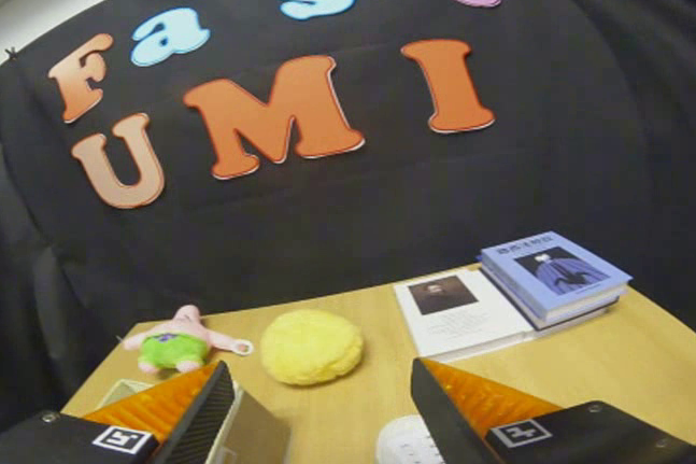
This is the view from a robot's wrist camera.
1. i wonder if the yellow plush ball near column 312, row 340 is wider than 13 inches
No
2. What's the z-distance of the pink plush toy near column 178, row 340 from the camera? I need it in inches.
22.4 inches
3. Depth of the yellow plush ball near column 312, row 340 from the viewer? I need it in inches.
18.8 inches
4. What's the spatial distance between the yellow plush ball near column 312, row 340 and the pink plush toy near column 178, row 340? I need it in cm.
26.0 centimetres
